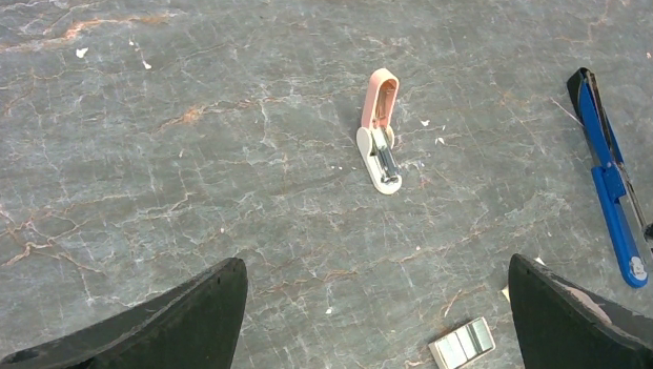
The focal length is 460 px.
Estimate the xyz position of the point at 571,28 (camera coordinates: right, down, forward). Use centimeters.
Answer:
(36.3, -23.1, 64.5)

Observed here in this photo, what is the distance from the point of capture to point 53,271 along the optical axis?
32.4 centimetres

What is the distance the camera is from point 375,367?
358 millimetres

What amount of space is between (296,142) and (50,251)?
202mm

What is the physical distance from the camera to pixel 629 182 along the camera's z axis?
0.506 meters

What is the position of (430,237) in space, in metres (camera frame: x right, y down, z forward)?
(0.100, 0.050, 0.423)

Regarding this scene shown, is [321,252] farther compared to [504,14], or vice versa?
[504,14]

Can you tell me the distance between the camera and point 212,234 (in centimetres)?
36.6

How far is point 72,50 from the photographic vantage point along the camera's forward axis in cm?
39.4

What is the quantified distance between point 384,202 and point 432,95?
0.498 feet

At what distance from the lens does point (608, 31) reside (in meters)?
0.679

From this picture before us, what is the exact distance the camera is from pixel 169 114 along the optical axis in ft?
1.301

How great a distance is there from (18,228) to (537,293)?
1.112ft

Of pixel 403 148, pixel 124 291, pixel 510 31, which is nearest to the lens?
pixel 124 291

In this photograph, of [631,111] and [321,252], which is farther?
[631,111]

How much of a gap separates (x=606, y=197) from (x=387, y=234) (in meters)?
0.303

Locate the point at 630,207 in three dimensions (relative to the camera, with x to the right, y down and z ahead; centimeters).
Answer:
(35.9, 2.6, 49.5)

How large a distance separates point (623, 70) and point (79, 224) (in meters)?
0.724

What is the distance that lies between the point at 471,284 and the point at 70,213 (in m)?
0.334

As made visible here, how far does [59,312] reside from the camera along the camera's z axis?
315 millimetres

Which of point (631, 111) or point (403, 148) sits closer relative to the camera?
point (403, 148)

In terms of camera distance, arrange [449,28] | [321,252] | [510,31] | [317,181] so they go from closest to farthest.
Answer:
[321,252]
[317,181]
[449,28]
[510,31]

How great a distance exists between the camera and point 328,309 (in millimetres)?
367
